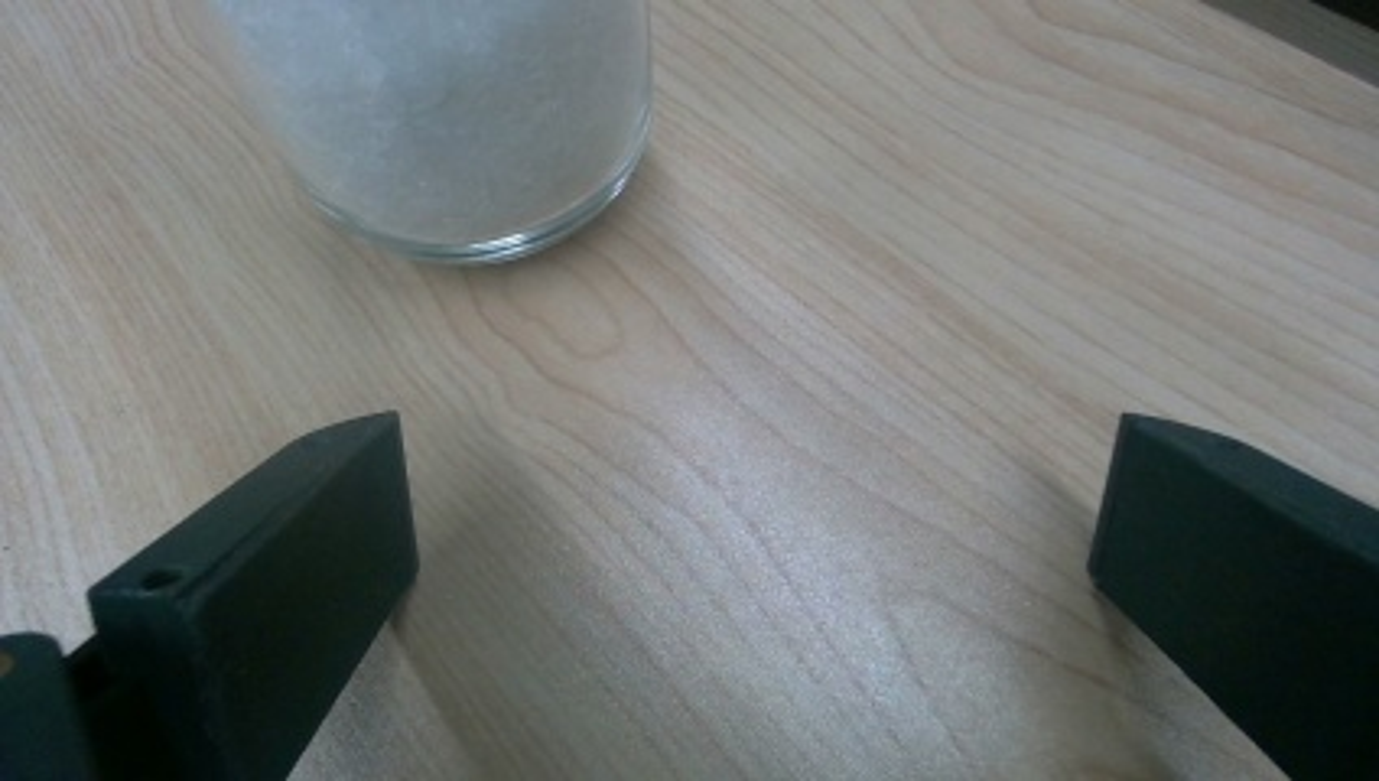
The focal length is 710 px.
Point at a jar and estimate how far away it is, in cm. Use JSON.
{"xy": [463, 112], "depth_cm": 11.6}
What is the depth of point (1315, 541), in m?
0.064
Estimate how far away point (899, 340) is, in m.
0.148
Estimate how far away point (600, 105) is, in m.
0.132
